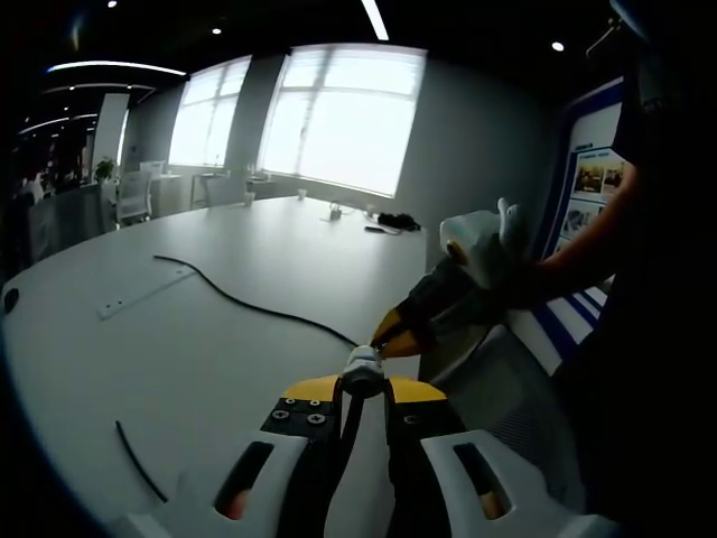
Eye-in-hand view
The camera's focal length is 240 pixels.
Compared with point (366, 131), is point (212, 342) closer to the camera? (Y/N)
Y
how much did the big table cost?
can't tell from a photo
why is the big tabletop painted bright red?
it isn't red, the tabletop is white or pale grey.
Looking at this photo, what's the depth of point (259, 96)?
Approx. 2.46 m
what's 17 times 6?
17 times 6 is 102.
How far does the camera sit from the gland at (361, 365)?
Approx. 0.12 m
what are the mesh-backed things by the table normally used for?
sitting on
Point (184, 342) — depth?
Approx. 0.31 m
